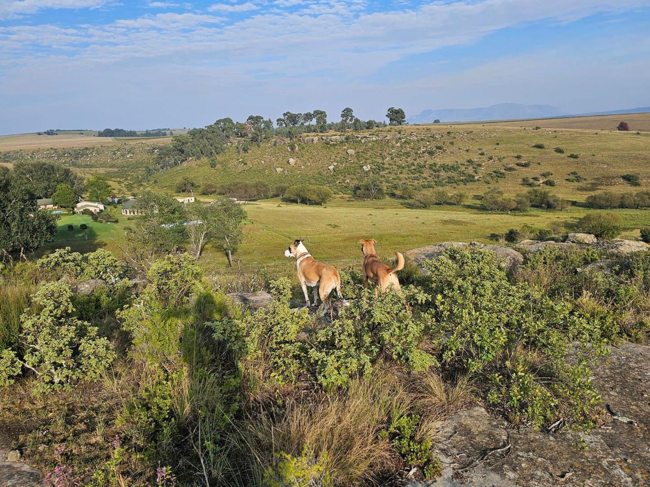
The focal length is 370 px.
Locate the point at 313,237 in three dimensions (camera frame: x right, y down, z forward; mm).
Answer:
(-1648, -814, 55104)

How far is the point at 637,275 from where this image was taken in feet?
26.1

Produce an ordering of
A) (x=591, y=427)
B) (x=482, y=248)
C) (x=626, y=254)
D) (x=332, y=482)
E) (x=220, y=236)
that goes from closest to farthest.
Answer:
(x=332, y=482) < (x=591, y=427) < (x=482, y=248) < (x=626, y=254) < (x=220, y=236)

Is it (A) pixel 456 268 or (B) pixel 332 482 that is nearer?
(B) pixel 332 482

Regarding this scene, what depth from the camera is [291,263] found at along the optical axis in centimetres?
4341

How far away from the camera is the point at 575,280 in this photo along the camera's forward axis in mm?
8315

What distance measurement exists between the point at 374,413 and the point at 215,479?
5.36 ft

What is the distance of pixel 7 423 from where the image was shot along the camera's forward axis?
419 cm

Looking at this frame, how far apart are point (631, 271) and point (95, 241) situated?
2462 inches

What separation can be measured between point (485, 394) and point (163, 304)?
4.86 m

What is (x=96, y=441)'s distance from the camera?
3864 millimetres

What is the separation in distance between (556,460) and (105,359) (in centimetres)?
535

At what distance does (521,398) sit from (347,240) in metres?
48.6

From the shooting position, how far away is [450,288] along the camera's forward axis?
6.75 m

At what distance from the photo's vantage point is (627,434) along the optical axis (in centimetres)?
381

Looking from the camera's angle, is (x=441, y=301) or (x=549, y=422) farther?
(x=441, y=301)

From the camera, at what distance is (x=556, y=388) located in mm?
4273

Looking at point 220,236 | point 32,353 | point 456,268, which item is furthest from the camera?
point 220,236

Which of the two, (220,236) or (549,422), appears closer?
(549,422)

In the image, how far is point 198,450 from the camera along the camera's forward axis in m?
3.52

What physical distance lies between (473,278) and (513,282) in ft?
11.3

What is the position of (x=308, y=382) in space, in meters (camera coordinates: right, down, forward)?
(-0.22, 1.78, 4.80)

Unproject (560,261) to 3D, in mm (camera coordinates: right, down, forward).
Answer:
(6348, 487, 10012)
